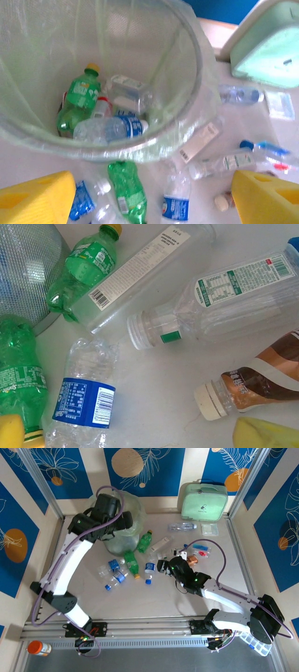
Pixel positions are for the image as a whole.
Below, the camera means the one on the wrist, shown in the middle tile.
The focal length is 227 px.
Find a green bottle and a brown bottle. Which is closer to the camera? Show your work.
Green bottle: at (14, 370), depth ≈ 25.4 cm
Brown bottle: at (264, 376), depth ≈ 17.2 cm
Compare the depths: 17.2 < 25.4
Closer: brown bottle
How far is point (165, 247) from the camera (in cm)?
24.5
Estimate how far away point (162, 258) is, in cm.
24.1
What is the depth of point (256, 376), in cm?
17.6
